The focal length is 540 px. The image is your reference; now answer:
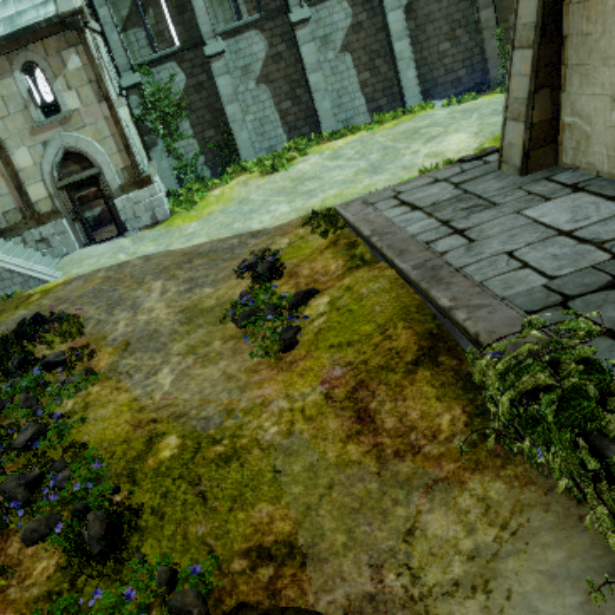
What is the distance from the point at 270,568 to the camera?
537cm

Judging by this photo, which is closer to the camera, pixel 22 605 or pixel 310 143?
pixel 22 605

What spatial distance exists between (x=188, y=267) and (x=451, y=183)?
290 inches

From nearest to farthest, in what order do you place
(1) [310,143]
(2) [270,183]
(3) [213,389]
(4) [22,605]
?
(4) [22,605], (3) [213,389], (2) [270,183], (1) [310,143]

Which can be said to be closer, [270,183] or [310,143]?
[270,183]

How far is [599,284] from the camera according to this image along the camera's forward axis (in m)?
6.33

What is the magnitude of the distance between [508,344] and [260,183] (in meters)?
16.0

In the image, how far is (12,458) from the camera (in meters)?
8.20

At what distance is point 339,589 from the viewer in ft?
16.5

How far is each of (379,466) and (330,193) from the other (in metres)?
11.9

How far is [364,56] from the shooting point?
77.3 feet

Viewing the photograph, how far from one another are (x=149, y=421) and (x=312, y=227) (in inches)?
285

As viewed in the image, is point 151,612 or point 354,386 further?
point 354,386

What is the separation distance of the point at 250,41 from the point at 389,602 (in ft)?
74.2

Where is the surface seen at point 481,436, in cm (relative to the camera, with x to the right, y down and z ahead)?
(175, 134, 589)

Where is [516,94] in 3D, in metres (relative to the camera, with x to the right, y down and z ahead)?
(3.44, -3.60, 9.77)

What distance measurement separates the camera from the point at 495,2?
23.9 m

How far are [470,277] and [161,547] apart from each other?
5.05 m

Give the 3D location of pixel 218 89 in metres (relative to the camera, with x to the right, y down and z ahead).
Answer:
(-3.85, -9.15, 22.34)

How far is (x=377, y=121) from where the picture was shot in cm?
2235

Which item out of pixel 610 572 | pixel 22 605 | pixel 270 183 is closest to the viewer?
pixel 610 572

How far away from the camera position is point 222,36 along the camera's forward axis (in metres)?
22.2

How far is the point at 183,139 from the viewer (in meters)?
23.2
